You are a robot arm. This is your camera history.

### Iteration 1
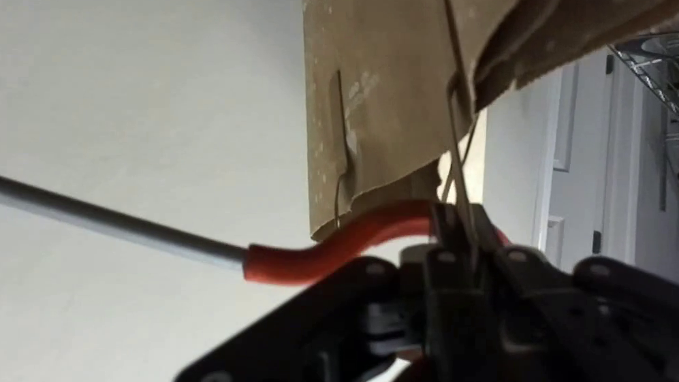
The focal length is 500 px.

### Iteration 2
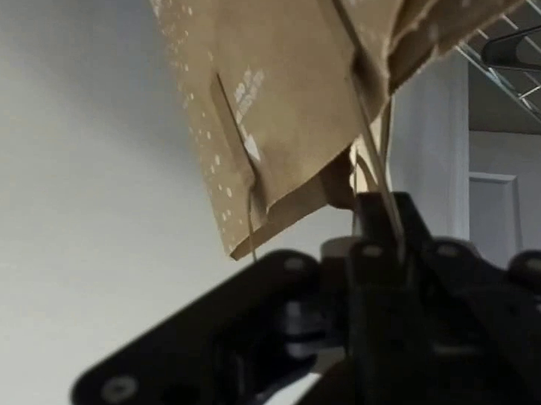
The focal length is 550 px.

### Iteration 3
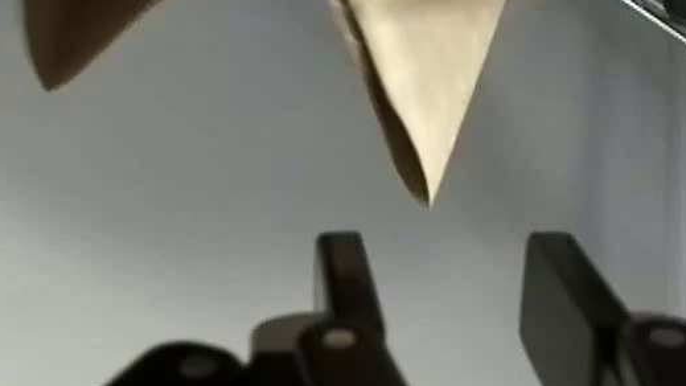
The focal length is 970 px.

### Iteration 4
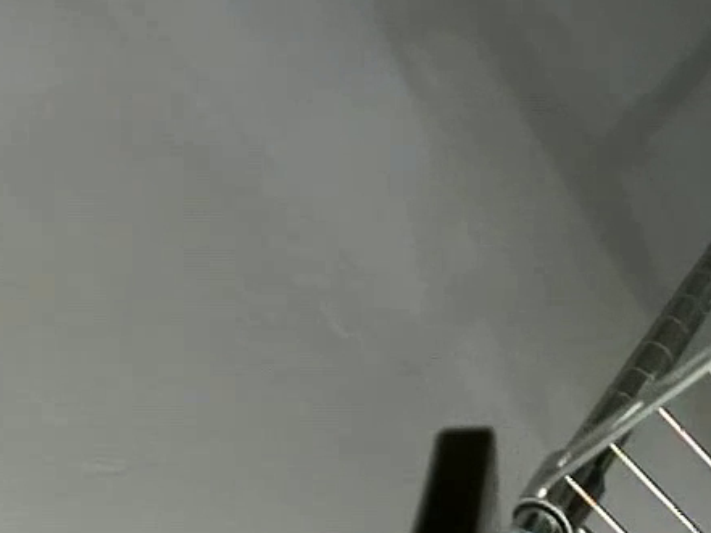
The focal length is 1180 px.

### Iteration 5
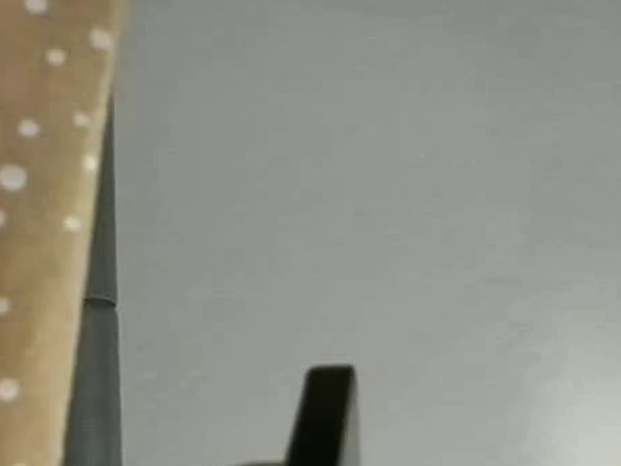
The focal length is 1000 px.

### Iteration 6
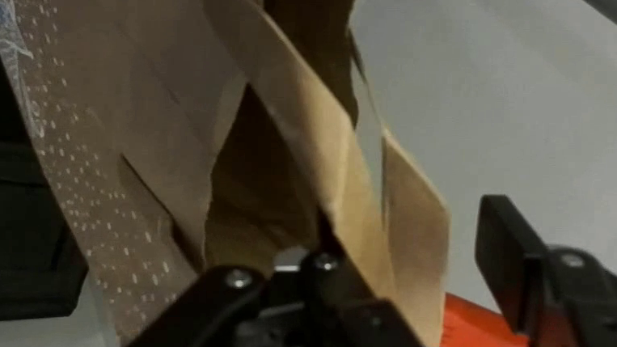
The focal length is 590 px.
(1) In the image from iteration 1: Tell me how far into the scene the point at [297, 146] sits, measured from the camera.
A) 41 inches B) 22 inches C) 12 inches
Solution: B
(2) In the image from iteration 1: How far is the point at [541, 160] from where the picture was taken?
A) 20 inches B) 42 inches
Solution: B
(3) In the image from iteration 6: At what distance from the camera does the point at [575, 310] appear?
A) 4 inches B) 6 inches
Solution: A
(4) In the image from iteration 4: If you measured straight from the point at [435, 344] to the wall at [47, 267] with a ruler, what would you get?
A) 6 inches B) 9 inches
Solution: B
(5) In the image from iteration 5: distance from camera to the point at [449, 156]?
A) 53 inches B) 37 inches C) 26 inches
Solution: C
